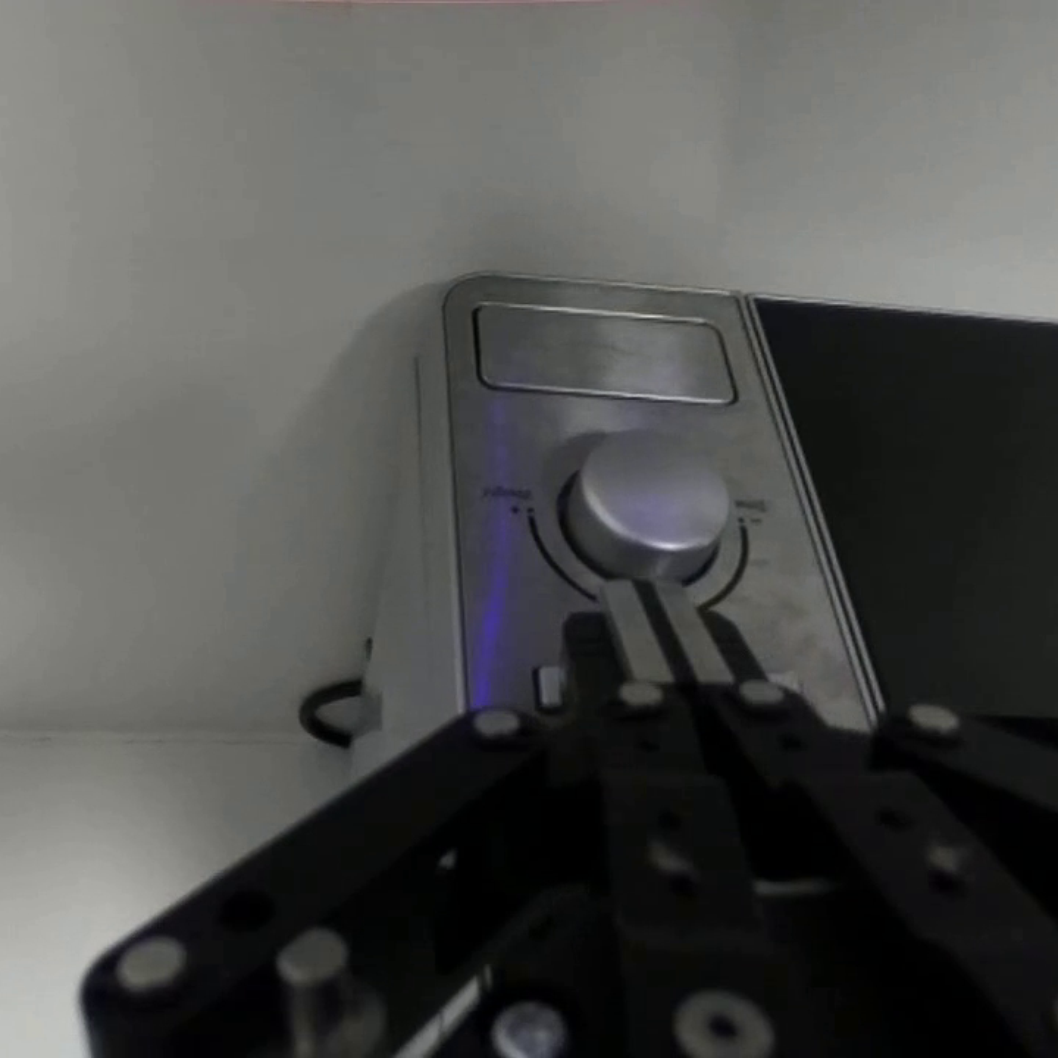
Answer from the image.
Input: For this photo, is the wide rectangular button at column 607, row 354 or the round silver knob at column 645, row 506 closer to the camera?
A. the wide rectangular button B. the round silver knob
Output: B
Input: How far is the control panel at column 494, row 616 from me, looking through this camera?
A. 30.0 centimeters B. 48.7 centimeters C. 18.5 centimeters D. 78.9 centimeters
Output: C
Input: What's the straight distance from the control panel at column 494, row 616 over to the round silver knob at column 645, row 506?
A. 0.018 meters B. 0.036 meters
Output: B
